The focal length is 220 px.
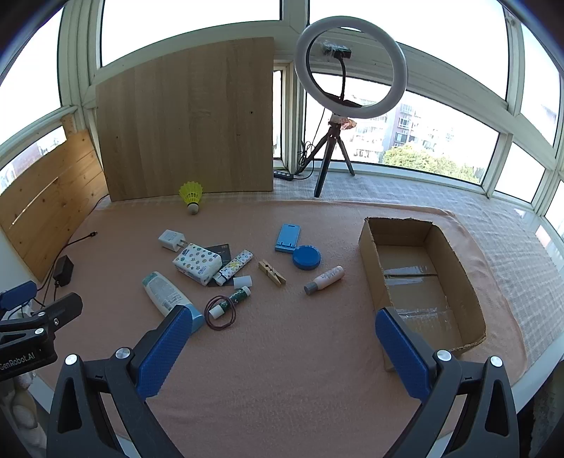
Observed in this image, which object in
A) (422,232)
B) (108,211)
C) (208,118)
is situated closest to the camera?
(422,232)

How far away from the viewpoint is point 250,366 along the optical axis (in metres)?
0.25

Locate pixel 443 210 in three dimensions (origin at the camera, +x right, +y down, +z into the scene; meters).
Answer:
(0.480, -0.102, 0.515)

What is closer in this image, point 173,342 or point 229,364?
point 173,342

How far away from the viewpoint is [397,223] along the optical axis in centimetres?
35.3

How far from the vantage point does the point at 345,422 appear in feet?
0.63

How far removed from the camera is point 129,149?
0.50 metres

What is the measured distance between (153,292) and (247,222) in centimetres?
24.1

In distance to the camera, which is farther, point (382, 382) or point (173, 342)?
point (382, 382)

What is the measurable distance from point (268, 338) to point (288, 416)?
0.374 ft

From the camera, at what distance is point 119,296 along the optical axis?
1.068ft

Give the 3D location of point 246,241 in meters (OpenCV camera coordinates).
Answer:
(-0.069, -0.005, 0.418)

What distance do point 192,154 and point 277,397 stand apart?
56.6cm

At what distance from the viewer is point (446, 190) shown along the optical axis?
623 millimetres

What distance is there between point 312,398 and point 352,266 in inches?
9.11

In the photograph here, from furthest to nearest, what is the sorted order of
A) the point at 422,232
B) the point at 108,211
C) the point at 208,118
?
the point at 108,211
the point at 208,118
the point at 422,232

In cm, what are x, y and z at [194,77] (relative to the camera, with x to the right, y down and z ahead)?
(-22.0, -41.5, 39.1)

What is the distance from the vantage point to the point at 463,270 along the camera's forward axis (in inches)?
10.82

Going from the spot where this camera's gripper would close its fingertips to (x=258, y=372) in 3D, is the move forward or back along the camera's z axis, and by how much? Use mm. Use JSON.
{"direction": "forward", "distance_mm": 118}

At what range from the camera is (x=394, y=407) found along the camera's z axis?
0.642 feet

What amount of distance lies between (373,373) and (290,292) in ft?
0.58

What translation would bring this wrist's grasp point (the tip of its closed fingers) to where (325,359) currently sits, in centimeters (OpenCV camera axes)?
(5.6, 11.6, 12.7)

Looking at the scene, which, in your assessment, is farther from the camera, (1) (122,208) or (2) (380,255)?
(1) (122,208)

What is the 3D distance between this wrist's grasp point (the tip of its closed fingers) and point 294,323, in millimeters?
185

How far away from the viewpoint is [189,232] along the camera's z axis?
1.471 feet

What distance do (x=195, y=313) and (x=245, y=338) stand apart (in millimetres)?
80

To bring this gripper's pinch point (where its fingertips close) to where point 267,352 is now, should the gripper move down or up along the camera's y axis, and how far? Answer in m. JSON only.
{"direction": "down", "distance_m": 0.109}
